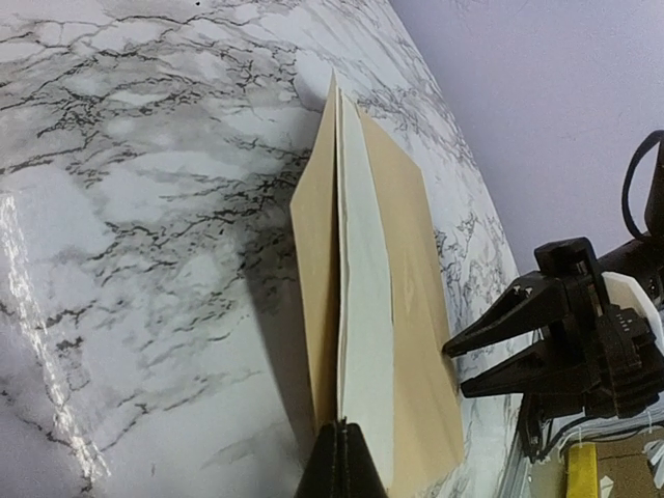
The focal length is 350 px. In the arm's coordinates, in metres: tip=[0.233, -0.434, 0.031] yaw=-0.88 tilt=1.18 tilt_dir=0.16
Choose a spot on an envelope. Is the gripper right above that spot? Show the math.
Envelope: pixel (427, 435)
Where the gripper would land: (292, 436)
Error right in the image ≈ 0.093 m
Error up in the image ≈ -0.003 m
Image right, in the arm's axes = (cos(yaw), sin(yaw)) = (cos(-0.88), sin(-0.88)) = (0.637, -0.771)
Image up, in the arm's axes = (-sin(yaw), cos(yaw)) = (0.771, 0.637)
Move = error right × image right + error up × image up = 0.093 × (0.637, -0.771) + (-0.003) × (0.771, 0.637) = (0.057, -0.074) m
Target = tip + move = (0.233, -0.434) + (0.057, -0.074) = (0.290, -0.508) m
Distance to move = √(0.057² + (-0.074)²) = 0.093 m
Lined up (within 0.02 m)? 0.093 ≥ 0.02, so no
